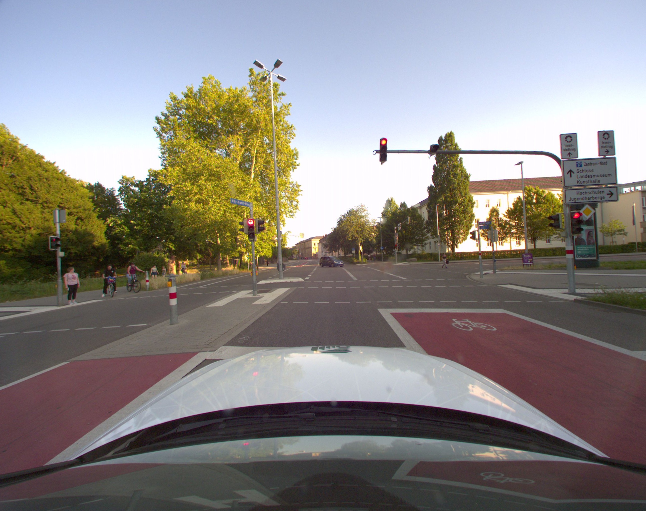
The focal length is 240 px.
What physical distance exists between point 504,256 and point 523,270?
2159 centimetres

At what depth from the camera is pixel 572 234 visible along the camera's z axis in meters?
17.4

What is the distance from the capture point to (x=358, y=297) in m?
8.94

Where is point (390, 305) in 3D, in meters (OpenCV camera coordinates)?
(1.87, 1.52, 7.19)

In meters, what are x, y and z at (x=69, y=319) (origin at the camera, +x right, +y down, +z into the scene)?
(-8.28, 2.06, 7.75)

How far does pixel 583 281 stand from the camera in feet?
36.3

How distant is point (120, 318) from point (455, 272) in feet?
69.2

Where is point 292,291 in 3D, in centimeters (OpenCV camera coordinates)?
(-155, 165, 1085)

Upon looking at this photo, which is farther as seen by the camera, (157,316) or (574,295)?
(574,295)

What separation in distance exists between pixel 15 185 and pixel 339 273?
36979mm

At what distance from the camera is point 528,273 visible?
16147mm

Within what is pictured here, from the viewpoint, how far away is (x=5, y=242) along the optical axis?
22.9m

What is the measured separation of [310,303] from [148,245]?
44365 millimetres

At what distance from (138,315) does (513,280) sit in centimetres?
1657

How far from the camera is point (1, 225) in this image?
23.0 metres

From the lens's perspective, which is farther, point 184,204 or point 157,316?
point 184,204

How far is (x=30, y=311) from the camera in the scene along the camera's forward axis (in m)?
10.1

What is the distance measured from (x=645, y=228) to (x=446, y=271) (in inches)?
1945

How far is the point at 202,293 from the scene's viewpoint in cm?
1229

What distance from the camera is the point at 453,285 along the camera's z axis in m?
12.2

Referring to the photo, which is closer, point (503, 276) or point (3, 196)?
point (503, 276)

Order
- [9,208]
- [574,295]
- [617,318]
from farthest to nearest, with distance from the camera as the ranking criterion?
[9,208]
[574,295]
[617,318]

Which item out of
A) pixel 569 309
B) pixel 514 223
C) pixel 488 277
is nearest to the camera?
pixel 569 309
